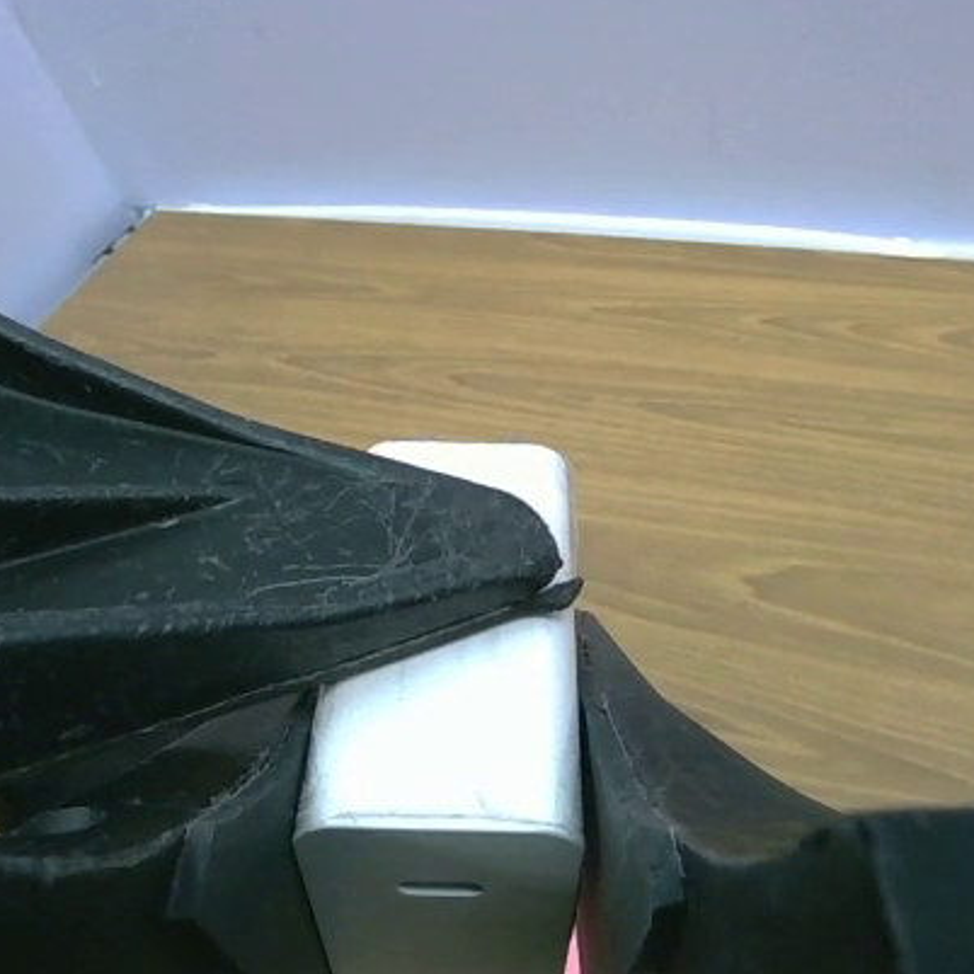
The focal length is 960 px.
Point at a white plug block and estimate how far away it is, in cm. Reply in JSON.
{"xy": [439, 812], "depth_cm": 9.3}
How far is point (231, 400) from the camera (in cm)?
58.5
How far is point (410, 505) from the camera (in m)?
0.105
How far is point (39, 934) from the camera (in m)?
0.048
